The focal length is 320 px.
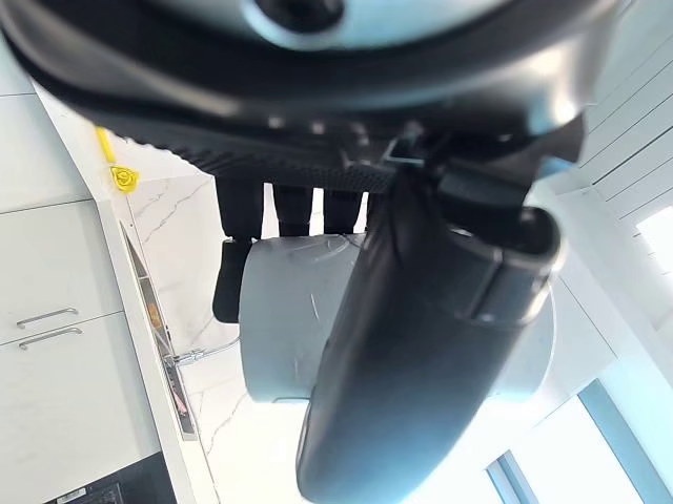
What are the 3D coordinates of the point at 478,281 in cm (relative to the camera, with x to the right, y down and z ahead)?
(2.0, 0.3, 5.0)

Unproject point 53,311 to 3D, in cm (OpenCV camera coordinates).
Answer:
(-88.2, 14.4, 95.4)

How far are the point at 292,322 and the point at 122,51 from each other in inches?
2.83

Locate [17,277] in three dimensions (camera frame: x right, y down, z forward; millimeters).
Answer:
(-1008, 44, 967)

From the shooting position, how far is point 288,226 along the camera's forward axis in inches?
5.34

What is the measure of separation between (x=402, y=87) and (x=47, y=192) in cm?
136.0

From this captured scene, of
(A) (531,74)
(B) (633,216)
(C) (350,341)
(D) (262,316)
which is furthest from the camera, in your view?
(B) (633,216)

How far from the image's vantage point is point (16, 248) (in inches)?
39.37

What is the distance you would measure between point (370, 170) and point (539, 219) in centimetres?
3.3

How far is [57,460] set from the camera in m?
0.813

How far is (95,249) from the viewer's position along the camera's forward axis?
1.056 metres

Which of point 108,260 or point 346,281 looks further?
point 108,260

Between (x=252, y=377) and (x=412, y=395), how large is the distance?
0.055 meters

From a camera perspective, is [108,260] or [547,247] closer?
[547,247]

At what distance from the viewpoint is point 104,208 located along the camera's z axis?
3.557 feet

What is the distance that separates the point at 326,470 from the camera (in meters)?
0.079

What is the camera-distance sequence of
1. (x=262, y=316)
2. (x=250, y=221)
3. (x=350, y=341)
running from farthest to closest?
(x=250, y=221) → (x=262, y=316) → (x=350, y=341)

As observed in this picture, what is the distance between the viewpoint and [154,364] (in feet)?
3.023

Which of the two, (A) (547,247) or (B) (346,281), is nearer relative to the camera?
(A) (547,247)

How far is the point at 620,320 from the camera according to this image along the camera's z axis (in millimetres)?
1466

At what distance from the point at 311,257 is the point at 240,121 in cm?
6.2

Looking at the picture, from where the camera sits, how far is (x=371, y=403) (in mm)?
65

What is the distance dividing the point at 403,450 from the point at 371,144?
65 mm
